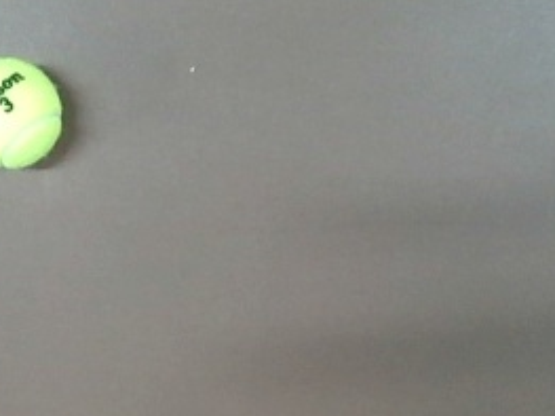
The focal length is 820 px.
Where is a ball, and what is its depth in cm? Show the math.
Location: (9, 115)
Opposite edges: (6, 58), (6, 167)
Apparent span = 167 - 58 = 109 px
Real span ≈ 6.6 cm
Depth = focal length × real span / apparent span = 820 × 6.6 / 109 = 49.7 cm
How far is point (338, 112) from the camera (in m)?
0.550
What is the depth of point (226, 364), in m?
0.588
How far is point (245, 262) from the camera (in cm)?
57.2
